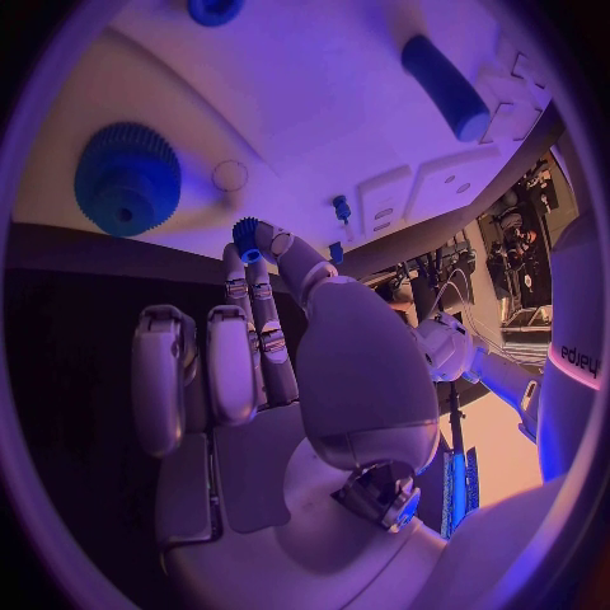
[request] The thin blue peg at <341, 207> is how far from the camera? Answer in a sentence.
[reply] The distance between the lens and the thin blue peg at <341, 207> is 0.144 meters.
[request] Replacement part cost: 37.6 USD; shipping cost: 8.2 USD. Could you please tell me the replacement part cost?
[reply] 37.6 USD
[request] Please compute the straight-line distance between pixel <276, 177> and the thin blue peg at <341, 207>. Answer in a sentence.
[reply] The distance separating pixel <276, 177> and the thin blue peg at <341, 207> is roughly 0.067 meters.
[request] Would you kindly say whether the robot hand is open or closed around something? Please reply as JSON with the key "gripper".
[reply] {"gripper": "closed"}
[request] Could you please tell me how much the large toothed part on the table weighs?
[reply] I'm sorry, but its weight can't be told from a photo.
[request] camera to pixel <294, 223> distance pls
Answer in a sentence.
[reply] From where the picture was taken, pixel <294, 223> is about 0.166 meters away.
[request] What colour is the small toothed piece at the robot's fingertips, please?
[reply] The small toothed piece is blue.
